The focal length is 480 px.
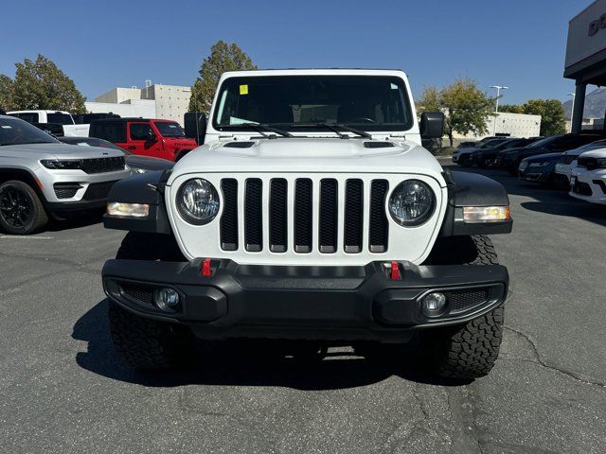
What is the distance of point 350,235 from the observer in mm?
2346

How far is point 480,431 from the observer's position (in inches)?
92.0

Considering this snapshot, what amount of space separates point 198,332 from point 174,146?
11.8 meters

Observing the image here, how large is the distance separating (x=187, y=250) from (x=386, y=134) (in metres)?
1.83

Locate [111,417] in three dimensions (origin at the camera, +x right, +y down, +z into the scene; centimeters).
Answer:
(-99, 98, 245)

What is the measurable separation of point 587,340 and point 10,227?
715 centimetres

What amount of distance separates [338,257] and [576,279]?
359 cm

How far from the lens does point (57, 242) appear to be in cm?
637

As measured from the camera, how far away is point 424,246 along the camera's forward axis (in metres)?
2.36

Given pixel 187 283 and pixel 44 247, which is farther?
pixel 44 247

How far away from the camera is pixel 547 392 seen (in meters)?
2.69

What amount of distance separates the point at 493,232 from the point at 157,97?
53.8 m

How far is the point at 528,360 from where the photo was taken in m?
3.07

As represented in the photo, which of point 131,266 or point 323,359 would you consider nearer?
point 131,266

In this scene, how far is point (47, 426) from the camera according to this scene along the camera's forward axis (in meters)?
2.37

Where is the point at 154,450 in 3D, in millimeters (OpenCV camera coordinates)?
(-687, 1038, 2205)

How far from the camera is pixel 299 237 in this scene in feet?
7.72

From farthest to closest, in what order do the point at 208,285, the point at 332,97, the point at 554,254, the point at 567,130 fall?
the point at 567,130 → the point at 554,254 → the point at 332,97 → the point at 208,285

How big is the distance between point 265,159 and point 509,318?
2520 millimetres

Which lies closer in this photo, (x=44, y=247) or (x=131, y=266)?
(x=131, y=266)

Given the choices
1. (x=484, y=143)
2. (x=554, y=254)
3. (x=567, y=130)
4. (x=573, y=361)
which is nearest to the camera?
(x=573, y=361)

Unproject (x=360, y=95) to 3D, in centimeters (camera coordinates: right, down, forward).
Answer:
(45, -103, 372)

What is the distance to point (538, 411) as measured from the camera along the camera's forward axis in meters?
2.50
